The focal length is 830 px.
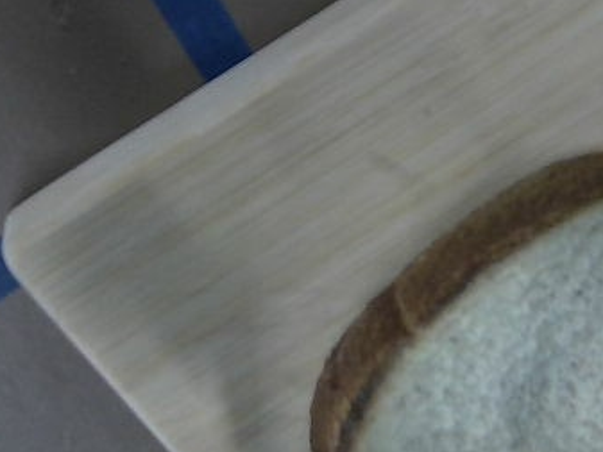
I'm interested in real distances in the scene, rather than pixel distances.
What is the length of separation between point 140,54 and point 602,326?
0.099 metres

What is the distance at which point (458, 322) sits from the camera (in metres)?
0.150

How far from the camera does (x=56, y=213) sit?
5.45 inches

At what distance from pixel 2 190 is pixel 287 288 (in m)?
0.053

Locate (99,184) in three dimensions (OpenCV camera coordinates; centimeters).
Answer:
(-3.3, -0.7, 13.8)

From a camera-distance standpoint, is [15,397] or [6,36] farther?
[15,397]

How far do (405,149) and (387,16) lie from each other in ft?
0.077

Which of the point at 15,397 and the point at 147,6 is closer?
the point at 147,6

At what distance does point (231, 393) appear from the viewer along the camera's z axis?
15.7cm

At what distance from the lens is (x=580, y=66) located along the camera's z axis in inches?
5.84

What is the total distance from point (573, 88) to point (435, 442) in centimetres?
7.2

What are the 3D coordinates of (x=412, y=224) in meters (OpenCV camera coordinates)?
(0.021, 0.000, 0.152)

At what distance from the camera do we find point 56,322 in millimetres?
145

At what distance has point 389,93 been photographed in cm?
14.2

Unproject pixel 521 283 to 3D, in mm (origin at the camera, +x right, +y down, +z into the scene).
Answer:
(40, 10, 149)

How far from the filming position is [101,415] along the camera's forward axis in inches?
6.64

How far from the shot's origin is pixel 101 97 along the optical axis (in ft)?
0.473

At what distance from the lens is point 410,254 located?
15.5 centimetres

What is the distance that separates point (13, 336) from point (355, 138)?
2.92 inches

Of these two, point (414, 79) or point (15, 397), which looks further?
point (15, 397)
